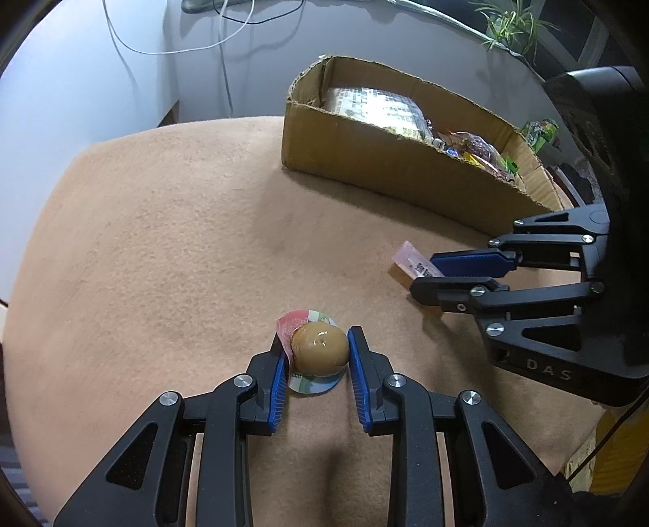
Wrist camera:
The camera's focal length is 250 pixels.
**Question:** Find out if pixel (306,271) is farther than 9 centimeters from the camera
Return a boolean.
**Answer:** true

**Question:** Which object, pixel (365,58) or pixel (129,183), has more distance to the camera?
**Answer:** Pixel (365,58) is the more distant one.

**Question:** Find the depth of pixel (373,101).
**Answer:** Roughly 19.0 centimeters from the viewpoint.

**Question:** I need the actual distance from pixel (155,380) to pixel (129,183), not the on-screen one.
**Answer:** Looks like 16.9 centimeters.

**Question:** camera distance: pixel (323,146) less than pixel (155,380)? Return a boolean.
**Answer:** false

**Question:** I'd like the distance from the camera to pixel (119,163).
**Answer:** About 17.4 centimeters.

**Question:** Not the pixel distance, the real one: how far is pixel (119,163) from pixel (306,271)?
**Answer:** Approximately 22.5 centimeters.

